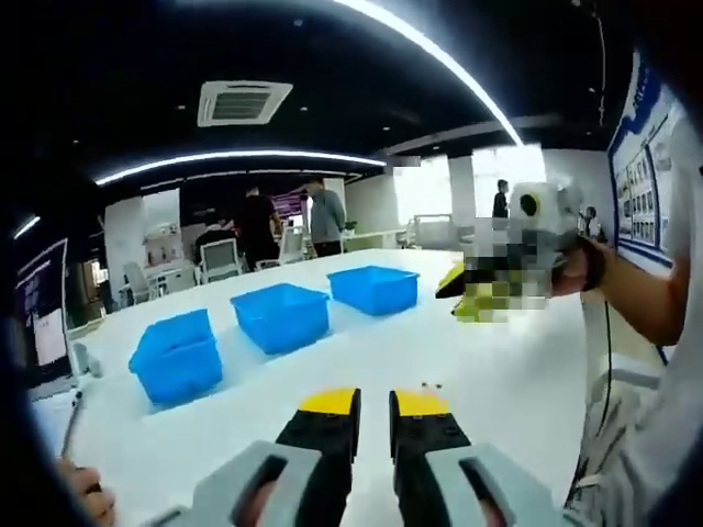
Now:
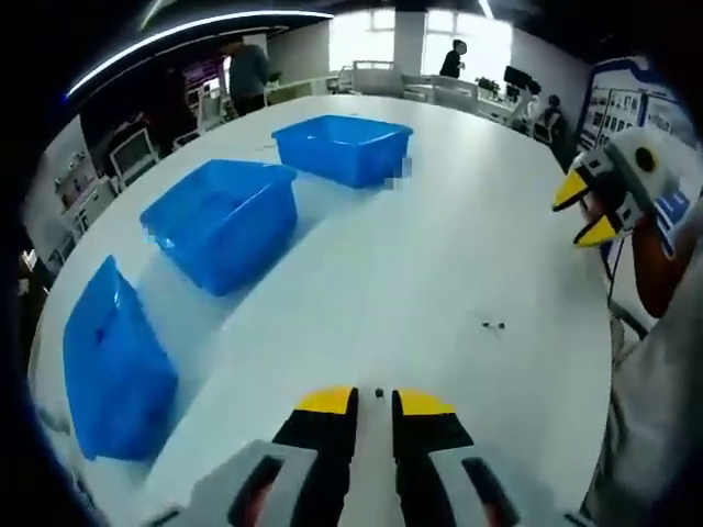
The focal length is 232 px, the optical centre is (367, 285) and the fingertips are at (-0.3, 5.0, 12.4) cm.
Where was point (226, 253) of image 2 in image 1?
[278, 328]
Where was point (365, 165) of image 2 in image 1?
[380, 298]
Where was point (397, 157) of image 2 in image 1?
[409, 297]
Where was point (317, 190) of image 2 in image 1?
[347, 313]
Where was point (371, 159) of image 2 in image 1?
[386, 295]
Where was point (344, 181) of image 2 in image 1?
[366, 310]
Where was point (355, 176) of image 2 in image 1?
[373, 306]
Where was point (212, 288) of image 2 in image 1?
[265, 347]
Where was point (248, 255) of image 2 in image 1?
[292, 334]
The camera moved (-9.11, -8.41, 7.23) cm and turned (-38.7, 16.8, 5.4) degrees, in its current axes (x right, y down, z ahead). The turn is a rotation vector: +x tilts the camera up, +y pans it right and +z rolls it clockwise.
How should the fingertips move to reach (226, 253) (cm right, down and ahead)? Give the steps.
Same point in image 1: (278, 328)
Lens distortion: too large to triangulate
Depth ≈ 14.2 cm
Right of the camera ≈ -10.0 cm
Down from the camera ≈ -2.3 cm
Offset = (right, down, depth) - fingertips = (-10.0, -2.3, 14.2) - (-0.3, 5.0, 12.4) = (-9.7, -7.3, 1.8) cm
Between the fingers? no
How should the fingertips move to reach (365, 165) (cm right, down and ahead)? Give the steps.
Same point in image 1: (380, 298)
Lens distortion: small
Without the rotation = (380, 298) rotated by (38.7, -16.8, -5.4) degrees = (295, 118)
Disparity in x = 295 - 365 = -70 px
Pixels from centre = 295 - 367 = -72 px
Depth = (focal length × move right - pixels from centre × move ahead) / disparity = (232 × (-9.11) - (-72) × 7.23) / (-70) = (-2113.52 - (-520.56)) / (-70) = -1592.96 / (-70) = 22.8 cm
Right of the camera ≈ -0.2 cm
Down from the camera ≈ -13.1 cm
Offset = (right, down, depth) - fingertips = (-0.2, -13.1, 22.8) - (-0.3, 5.0, 12.4) = (0.1, -18.1, 10.4) cm
Between the fingers? no
